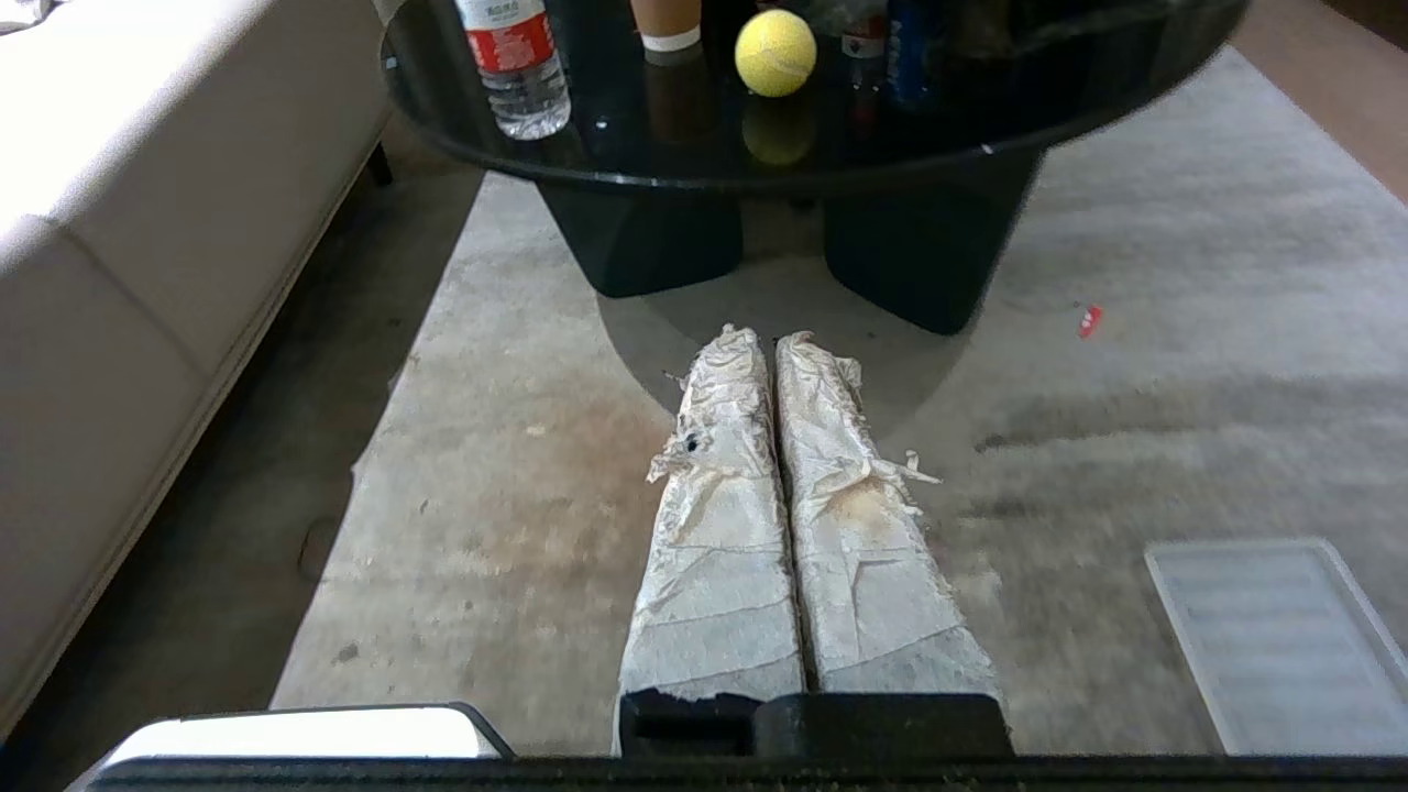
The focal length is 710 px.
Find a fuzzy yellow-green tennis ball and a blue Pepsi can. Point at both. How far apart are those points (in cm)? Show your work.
Fuzzy yellow-green tennis ball: pixel (774, 51), depth ~ 56.1 cm
Blue Pepsi can: pixel (911, 78), depth ~ 60.5 cm
Gap across the image ~ 12.2 cm
Depth gap = 60.5 - 56.1 = 4.4 cm
Straight-line distance = sqrt(gap across the image**2 + depth gap**2) = sqrt(12.2**2 + 4.4**2) = 13.0 cm
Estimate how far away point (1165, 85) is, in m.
0.553
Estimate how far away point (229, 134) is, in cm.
89.6
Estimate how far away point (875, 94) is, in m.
0.595
